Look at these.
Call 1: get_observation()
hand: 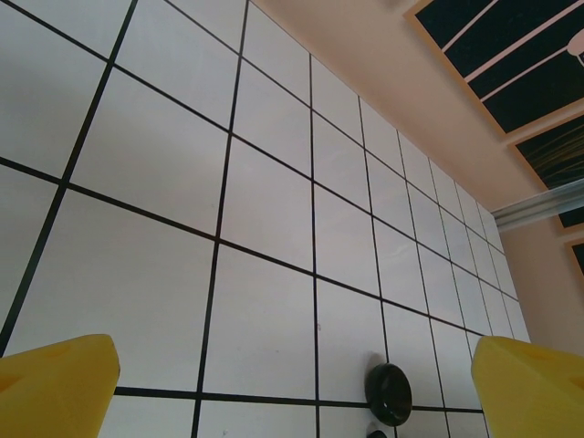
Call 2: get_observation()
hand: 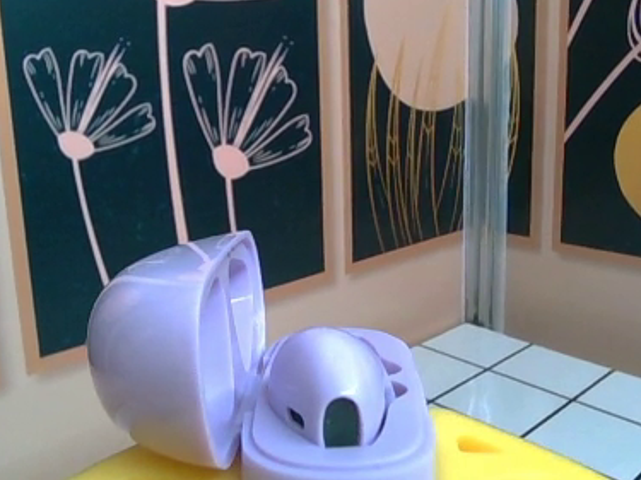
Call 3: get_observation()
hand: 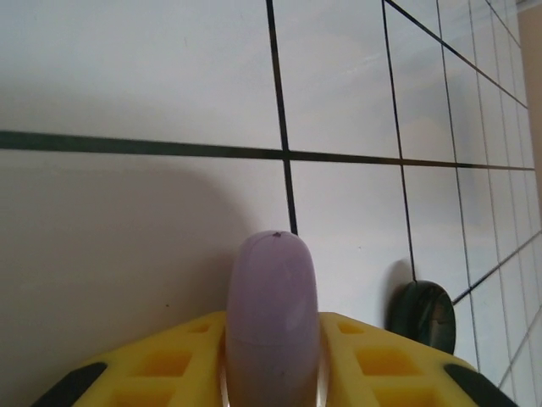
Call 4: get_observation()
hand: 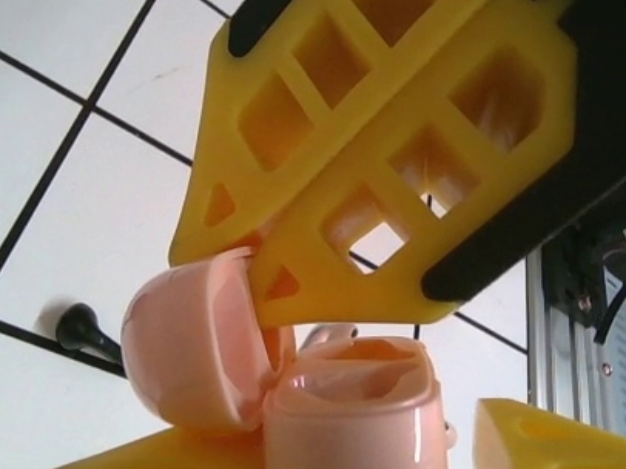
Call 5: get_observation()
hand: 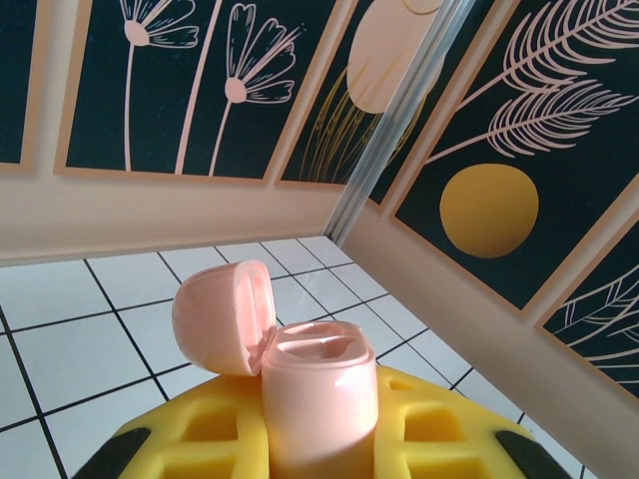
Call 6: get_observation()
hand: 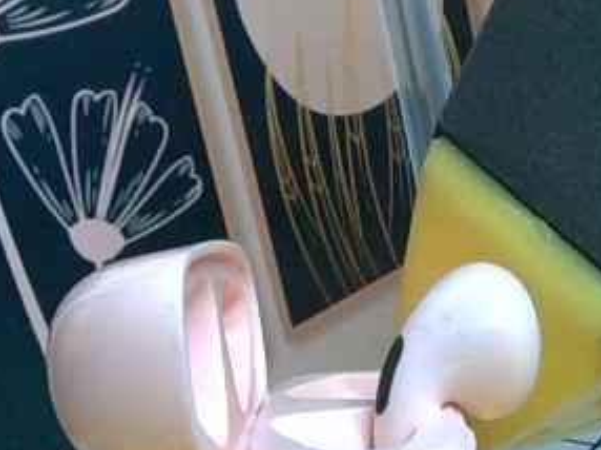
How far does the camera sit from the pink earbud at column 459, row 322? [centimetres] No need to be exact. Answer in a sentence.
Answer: I'd say 7 centimetres.
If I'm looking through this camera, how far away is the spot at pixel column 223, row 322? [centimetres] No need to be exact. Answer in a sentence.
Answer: It's roughly 9 centimetres from the lens.
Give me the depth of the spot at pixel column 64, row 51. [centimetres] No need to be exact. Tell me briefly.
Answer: 59 centimetres from the camera.
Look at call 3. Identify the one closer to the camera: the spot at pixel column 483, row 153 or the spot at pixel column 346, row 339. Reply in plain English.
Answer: The spot at pixel column 346, row 339, by the look of it.
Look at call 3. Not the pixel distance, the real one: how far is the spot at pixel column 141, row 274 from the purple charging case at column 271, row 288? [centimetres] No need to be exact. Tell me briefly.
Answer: Around 4 centimetres.
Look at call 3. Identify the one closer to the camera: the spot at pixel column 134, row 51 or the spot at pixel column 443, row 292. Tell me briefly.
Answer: Should be the spot at pixel column 134, row 51.
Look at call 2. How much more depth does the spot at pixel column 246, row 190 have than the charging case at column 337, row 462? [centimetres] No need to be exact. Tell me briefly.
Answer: About 59 centimetres.
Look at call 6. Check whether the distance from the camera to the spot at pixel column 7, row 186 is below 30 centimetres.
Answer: Nope.
